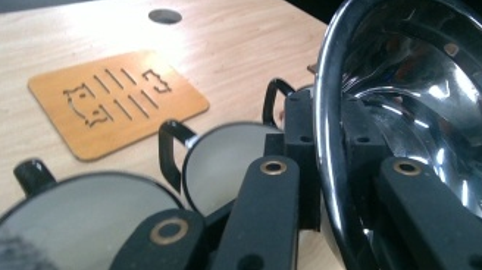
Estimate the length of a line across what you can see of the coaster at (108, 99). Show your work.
True size ≈ 14.0 cm
Edges: (53, 123), (174, 69)
Size in pixels = √((174 − 53)² + (123 − 69)²) = 133 px
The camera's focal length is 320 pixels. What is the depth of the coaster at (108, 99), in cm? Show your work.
Depth = focal length × true size / size in pixels = 320 × 14.0 / 133 = 33.7 cm
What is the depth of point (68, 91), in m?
0.333
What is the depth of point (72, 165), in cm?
27.5
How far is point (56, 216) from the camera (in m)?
0.156
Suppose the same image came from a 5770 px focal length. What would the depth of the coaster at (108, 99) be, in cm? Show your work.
Depth = focal length × true size / size in pixels = 5770 × 14.0 / 133 = 607.4 cm
